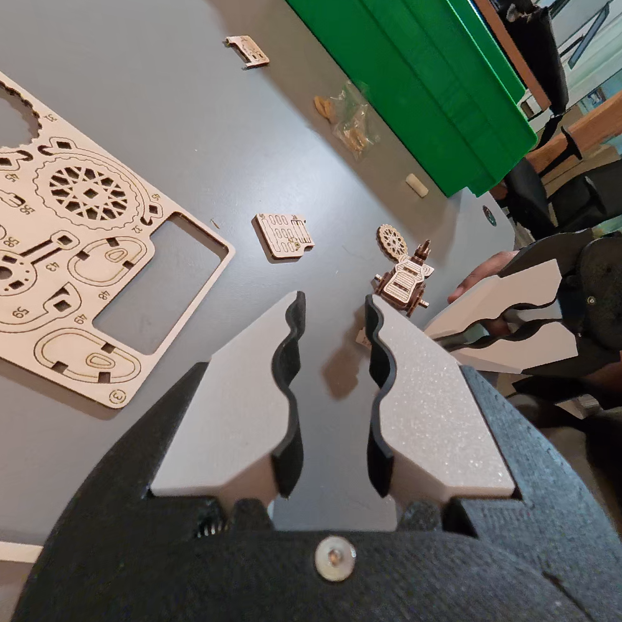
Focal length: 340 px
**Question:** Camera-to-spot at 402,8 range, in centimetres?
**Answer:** Around 30.4cm.

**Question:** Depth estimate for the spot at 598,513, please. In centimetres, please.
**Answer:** The camera is 5.4cm from the spot at 598,513.

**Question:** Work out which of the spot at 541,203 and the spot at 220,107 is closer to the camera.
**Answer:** The spot at 220,107 is closest.

